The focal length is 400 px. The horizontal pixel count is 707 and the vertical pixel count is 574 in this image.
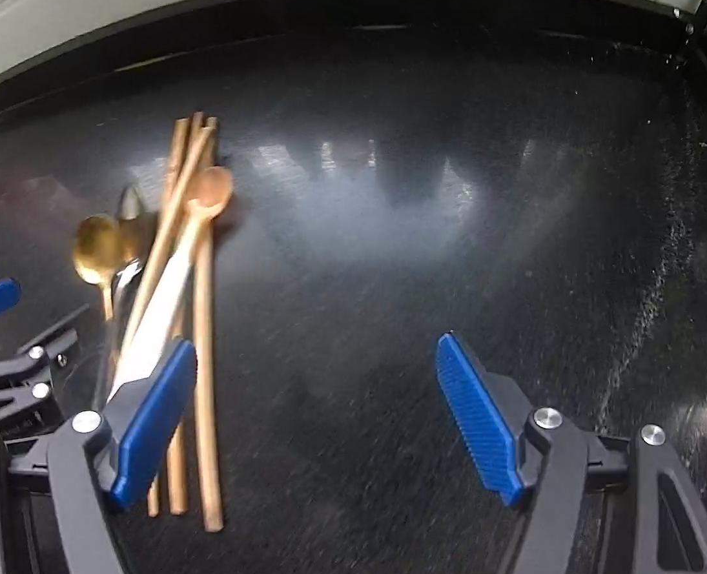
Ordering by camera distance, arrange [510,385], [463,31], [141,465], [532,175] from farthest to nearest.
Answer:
[463,31] > [532,175] > [510,385] > [141,465]

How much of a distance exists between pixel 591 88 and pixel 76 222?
0.372 meters

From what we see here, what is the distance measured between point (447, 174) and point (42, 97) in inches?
15.23

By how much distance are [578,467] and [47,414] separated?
16.7 centimetres

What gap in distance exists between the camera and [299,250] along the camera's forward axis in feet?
0.667

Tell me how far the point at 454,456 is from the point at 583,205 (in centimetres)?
15.0

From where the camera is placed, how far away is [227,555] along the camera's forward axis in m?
0.164

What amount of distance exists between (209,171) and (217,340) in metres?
0.093

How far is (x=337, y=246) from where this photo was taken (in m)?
0.202

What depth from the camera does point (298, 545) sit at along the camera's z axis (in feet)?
0.540

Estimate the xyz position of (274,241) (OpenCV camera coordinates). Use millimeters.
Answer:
(-42, -24, 206)

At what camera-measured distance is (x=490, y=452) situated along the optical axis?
8.1 cm

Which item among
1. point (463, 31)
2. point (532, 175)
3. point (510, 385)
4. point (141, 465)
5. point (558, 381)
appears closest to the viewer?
point (141, 465)

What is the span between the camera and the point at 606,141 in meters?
0.203

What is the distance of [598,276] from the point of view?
0.184 metres

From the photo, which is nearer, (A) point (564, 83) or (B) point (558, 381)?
(B) point (558, 381)

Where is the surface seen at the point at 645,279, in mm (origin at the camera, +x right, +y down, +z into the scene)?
(166, 2, 180)

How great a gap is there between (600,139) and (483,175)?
92 millimetres

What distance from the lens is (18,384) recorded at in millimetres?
116

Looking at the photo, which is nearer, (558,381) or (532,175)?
(558,381)

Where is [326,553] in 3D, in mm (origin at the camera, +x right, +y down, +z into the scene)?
(-10, 132, 162)

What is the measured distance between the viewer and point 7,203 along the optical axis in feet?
0.787

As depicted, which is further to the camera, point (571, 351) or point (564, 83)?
point (564, 83)
